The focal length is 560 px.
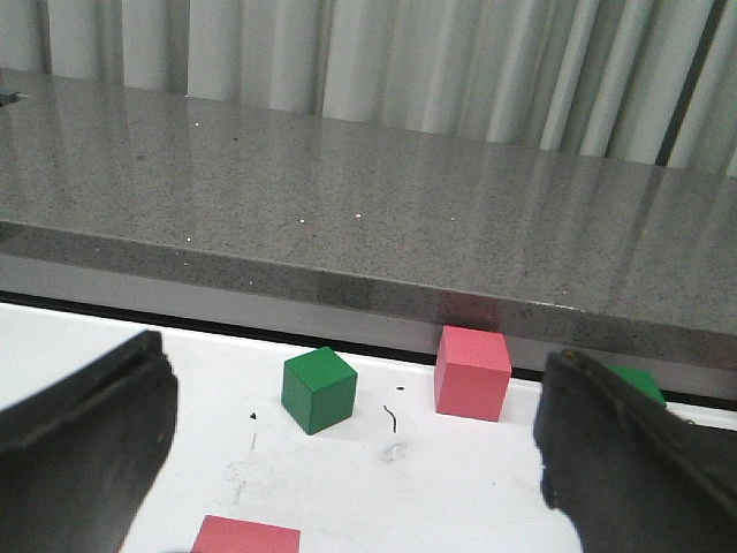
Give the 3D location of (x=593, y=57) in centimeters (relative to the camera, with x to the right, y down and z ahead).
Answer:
(42.7, -36.9, 108.3)

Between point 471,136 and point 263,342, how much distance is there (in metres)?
0.730

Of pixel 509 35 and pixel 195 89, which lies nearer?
pixel 509 35

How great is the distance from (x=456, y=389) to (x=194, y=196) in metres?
0.388

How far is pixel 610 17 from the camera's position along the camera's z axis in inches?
41.22

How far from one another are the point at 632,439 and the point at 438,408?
18.53 inches

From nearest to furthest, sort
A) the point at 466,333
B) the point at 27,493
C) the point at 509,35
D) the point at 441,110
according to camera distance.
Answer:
the point at 27,493 < the point at 466,333 < the point at 509,35 < the point at 441,110

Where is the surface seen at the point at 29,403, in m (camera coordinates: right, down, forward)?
(-0.043, 0.019, 0.072)

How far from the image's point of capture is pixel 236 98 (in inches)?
45.39

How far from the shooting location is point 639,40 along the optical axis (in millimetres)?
1064

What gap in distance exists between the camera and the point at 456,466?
0.480 m

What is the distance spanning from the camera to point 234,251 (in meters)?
0.573

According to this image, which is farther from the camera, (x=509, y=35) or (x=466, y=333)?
(x=509, y=35)

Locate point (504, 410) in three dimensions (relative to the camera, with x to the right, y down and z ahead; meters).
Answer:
(0.132, 0.155, 0.551)

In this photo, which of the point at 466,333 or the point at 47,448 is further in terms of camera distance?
the point at 466,333

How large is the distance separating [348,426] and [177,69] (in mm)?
915

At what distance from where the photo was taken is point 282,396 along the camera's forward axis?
1.690 ft

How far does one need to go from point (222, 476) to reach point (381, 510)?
0.411ft

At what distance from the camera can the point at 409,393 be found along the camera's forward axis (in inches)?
21.86

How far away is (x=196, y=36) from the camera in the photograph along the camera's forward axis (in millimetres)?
1084

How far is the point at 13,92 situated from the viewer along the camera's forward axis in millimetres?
986

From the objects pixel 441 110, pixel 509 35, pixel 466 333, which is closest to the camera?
pixel 466 333

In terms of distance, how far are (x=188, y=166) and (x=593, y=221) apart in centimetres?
56.3
